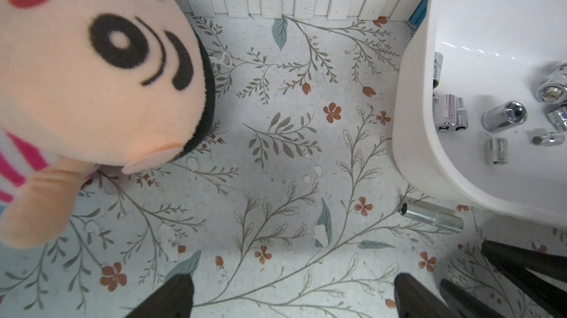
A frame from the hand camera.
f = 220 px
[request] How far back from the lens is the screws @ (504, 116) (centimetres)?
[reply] 17.7 cm
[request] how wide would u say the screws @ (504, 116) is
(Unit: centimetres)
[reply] 1.9 cm
